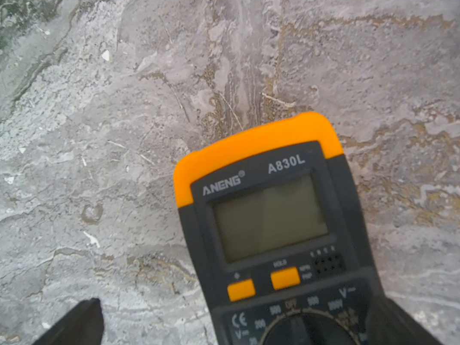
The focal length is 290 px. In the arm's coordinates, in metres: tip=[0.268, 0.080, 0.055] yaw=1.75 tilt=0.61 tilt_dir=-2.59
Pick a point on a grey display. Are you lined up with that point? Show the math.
Grey display: at (270, 219)
Spot straight below the gripper: (249, 299)
Error right in the picture: about 0.007 m
Error up in the picture: about 0.027 m
Picture right, in the arm's axes = (cos(yaw), sin(yaw)) = (cos(1.75), sin(1.75)) = (-0.178, 0.984)
Picture up, in the arm's axes = (-sin(yaw), cos(yaw)) = (-0.984, -0.178)
Move = error right * picture right + error up * picture up = 0.007 * (-0.178, 0.984) + 0.027 * (-0.984, -0.178) = (-0.028, 0.002) m
New position = tip + move = (0.268, 0.080) + (-0.028, 0.002) = (0.240, 0.082) m
Length of the move = sqrt((-0.028)^2 + 0.002^2) = 0.028 m
Lined up (within 0.02 m)? 0.028 >= 0.02, so no
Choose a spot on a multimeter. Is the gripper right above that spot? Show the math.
Multimeter: at (267, 192)
Spot straight below the gripper: (249, 299)
Error right in the picture: about 0.006 m
Error up in the picture: about 0.038 m
Picture right, in the arm's axes = (cos(yaw), sin(yaw)) = (cos(1.75), sin(1.75)) = (-0.178, 0.984)
Picture up, in the arm's axes = (-sin(yaw), cos(yaw)) = (-0.984, -0.178)
Move = error right * picture right + error up * picture up = 0.006 * (-0.178, 0.984) + 0.038 * (-0.984, -0.178) = (-0.038, -0.001) m
New position = tip + move = (0.268, 0.080) + (-0.038, -0.001) = (0.230, 0.079) m
Length of the move = sqrt((-0.038)^2 + (-0.001)^2) = 0.038 m
Lined up (within 0.02 m)? 0.038 >= 0.02, so no
